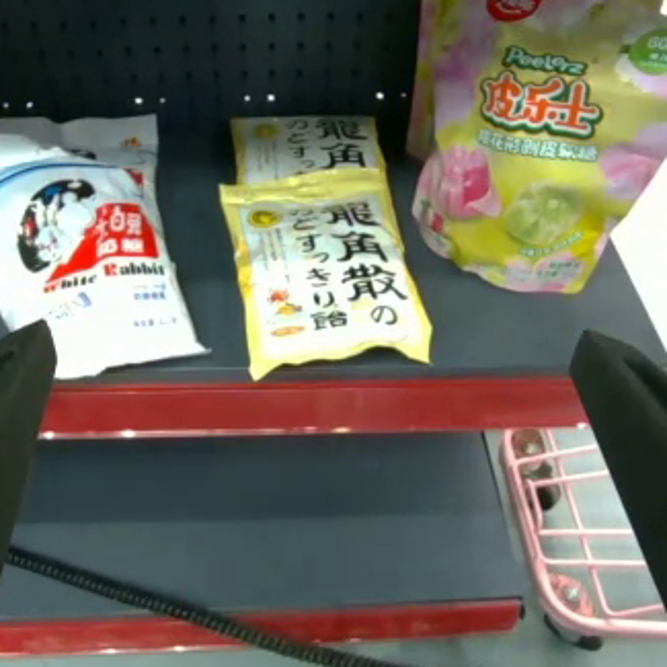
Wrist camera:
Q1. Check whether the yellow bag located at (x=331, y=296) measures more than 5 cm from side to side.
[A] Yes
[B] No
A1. A

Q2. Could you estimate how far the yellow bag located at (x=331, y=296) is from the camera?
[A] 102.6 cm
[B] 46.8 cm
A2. B

